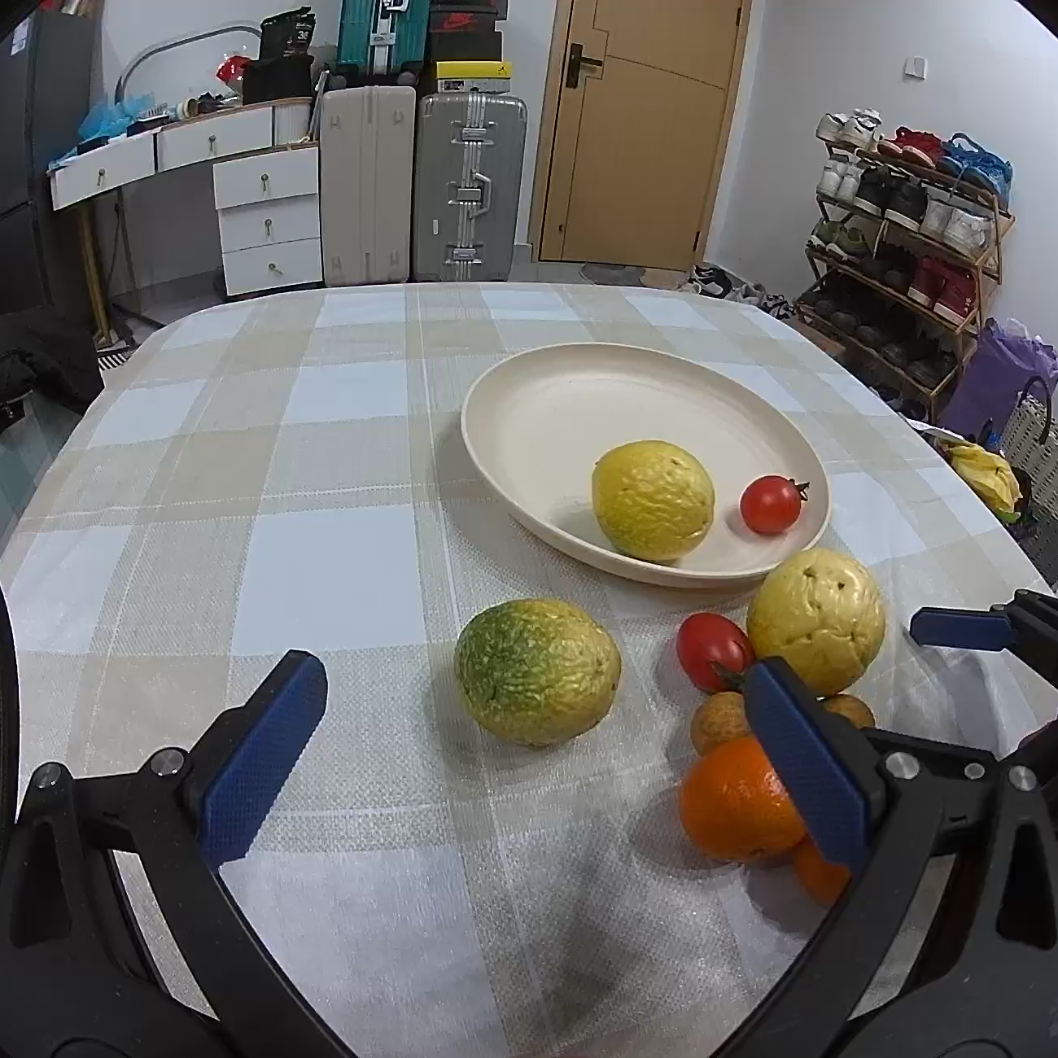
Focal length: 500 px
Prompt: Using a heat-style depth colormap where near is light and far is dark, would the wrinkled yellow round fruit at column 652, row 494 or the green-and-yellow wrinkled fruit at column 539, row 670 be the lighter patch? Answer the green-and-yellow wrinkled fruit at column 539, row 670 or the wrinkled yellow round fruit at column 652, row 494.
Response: the green-and-yellow wrinkled fruit

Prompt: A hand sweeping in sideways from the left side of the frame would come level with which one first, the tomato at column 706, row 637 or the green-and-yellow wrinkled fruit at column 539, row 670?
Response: the green-and-yellow wrinkled fruit

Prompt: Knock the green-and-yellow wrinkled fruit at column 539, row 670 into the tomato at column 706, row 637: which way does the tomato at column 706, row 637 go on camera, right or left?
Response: right

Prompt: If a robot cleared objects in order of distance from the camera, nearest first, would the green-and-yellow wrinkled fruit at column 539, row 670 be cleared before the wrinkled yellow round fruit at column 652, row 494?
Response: yes

